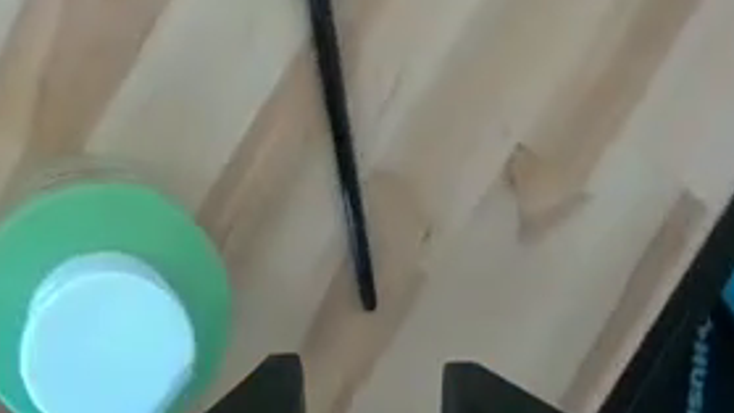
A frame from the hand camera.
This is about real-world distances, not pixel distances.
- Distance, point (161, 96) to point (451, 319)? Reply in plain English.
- Roughly 13.7 centimeters in a straight line.
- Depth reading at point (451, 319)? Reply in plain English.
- Point (451, 319) sits about 33.0 centimeters away.
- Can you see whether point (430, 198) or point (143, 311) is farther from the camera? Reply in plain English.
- The farther one is point (430, 198).
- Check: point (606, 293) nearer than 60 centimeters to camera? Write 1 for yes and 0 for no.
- 1
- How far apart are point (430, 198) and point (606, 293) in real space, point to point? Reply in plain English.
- That's roughly 8.8 centimeters.
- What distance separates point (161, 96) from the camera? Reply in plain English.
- About 28.4 centimeters.
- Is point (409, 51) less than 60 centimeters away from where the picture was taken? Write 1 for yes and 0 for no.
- 1
